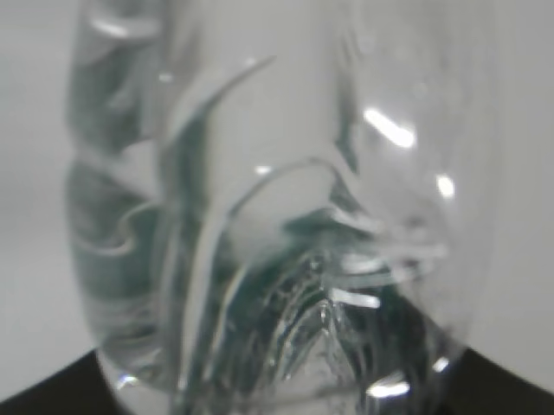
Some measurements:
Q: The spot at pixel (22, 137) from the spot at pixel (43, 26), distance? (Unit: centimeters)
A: 8.0
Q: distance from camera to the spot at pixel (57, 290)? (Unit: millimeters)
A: 365
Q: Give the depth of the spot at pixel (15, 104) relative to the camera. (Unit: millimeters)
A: 297
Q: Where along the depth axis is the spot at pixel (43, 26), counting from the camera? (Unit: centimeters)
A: 30.2
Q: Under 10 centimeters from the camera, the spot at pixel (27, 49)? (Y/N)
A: N.
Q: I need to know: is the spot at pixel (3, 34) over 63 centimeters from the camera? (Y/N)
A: N.
